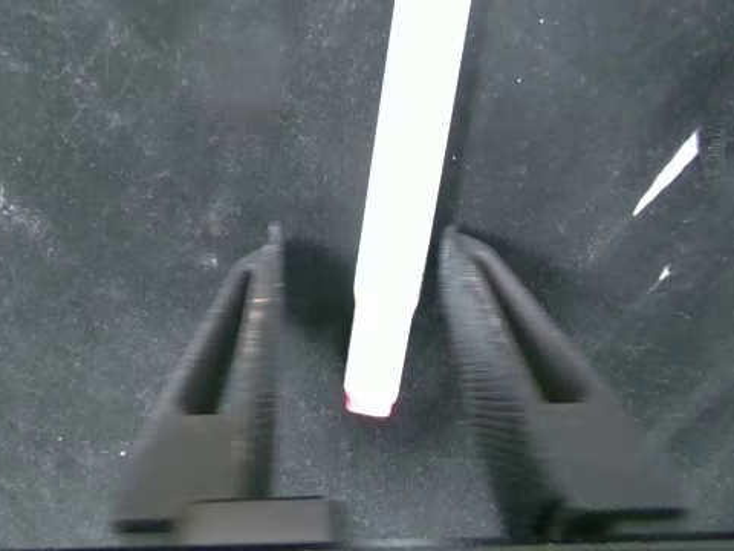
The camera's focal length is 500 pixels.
**I need to know which of the point at (216, 433) and the marker @ (398, 199) is farther from the camera. Answer in JSON.**
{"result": "marker @ (398, 199)"}

**Find the real distance, not the image one, between the point at (476, 118) and the marker @ (398, 199). (Unit: millimetres) Answer in JSON.**
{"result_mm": 27}

**The point at (597, 499) and the point at (462, 133): which of them is farther from the lens? Answer in JSON.**
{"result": "point at (462, 133)"}

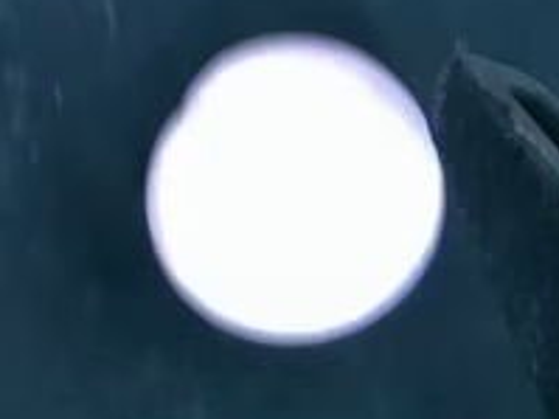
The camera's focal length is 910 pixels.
**Find the real distance, not the image one, between the point at (1, 265) and the point at (380, 336). (Unit: millimetres) Answer in JSON.**
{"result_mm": 106}

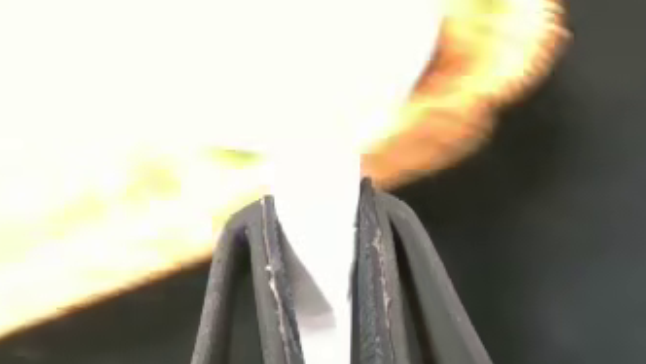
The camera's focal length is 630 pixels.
**Find the real distance, not the image one, between the point at (502, 26) and the white marker @ (318, 308). (Unit: millimetres) Answer in JSON.**
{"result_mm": 101}

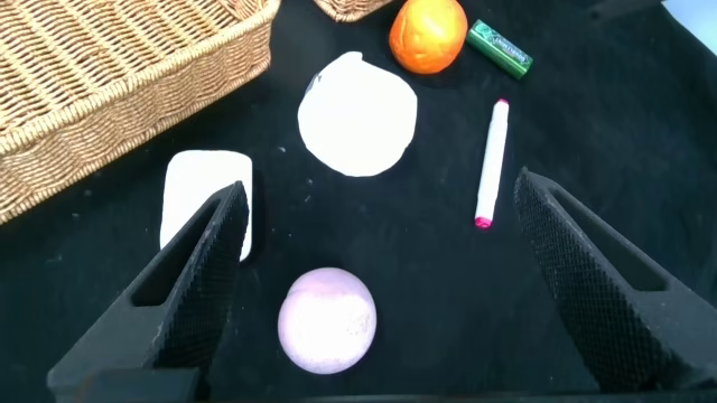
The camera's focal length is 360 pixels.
**Find the real distance, not the image one, between the point at (101, 179) and the point at (710, 209). (Unit: millimetres) Answer in JSON.**
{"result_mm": 644}

